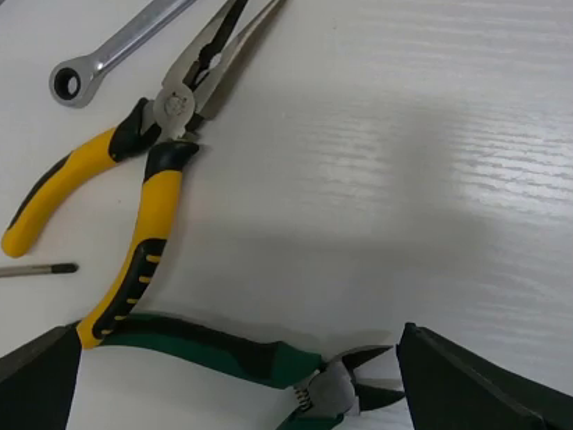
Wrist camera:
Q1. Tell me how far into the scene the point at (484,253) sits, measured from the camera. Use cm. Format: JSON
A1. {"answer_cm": 20.4}

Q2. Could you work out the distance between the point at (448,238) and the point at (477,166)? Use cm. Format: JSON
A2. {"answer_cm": 2.8}

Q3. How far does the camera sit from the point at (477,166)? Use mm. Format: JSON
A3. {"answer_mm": 202}

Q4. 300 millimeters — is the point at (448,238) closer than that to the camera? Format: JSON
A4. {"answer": true}

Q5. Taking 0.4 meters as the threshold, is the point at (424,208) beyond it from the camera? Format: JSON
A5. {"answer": false}

